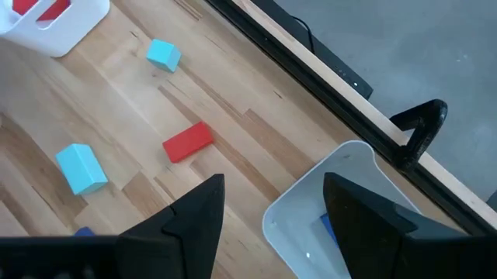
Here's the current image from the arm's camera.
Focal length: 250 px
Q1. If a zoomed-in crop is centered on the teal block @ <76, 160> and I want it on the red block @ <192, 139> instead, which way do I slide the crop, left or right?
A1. right

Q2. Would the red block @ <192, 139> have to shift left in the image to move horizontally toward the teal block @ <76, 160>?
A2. yes

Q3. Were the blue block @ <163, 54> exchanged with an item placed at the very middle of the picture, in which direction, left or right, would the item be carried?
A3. left

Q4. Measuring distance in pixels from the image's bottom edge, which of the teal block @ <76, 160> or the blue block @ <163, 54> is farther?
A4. the blue block

